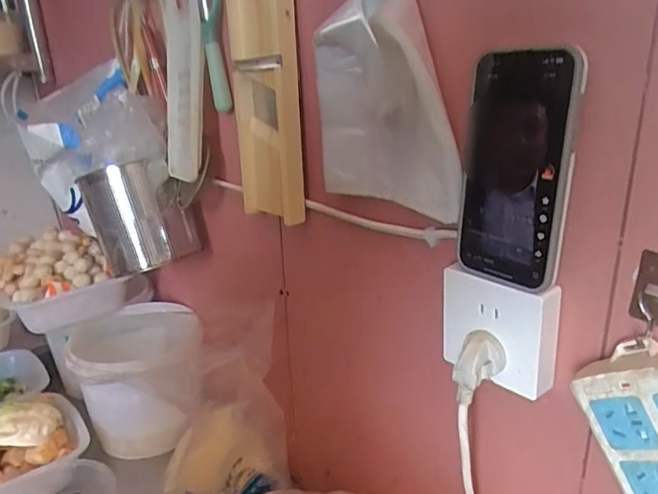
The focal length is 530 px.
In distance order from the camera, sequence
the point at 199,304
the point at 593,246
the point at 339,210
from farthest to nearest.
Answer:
the point at 199,304
the point at 339,210
the point at 593,246

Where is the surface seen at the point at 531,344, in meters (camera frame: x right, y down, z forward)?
(0.149, 0.071, 0.388)

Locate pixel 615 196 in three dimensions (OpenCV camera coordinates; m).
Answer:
(0.185, -0.032, 0.341)

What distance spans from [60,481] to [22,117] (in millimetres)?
535

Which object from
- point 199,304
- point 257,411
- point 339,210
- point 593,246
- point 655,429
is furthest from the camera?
point 199,304

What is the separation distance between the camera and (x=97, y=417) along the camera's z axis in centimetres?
86.3

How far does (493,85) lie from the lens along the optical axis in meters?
0.377

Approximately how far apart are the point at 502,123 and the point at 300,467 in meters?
0.584

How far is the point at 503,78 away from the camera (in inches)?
14.49

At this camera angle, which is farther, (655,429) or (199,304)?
(199,304)

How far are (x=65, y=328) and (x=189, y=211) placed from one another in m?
0.332

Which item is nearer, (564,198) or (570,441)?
(564,198)

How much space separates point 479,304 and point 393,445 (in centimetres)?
28.4

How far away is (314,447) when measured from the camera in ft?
2.443

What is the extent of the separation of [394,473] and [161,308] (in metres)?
0.583

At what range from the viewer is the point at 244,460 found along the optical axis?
736mm

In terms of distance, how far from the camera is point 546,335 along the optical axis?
0.392 metres

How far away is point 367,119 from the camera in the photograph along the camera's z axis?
480 mm

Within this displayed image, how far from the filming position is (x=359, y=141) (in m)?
0.509

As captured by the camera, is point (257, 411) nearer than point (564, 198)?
No

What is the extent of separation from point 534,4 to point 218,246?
57.7 centimetres

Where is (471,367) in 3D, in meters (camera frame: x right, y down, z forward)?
(0.110, 0.093, 0.406)

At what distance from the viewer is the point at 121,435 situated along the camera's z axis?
2.857 ft
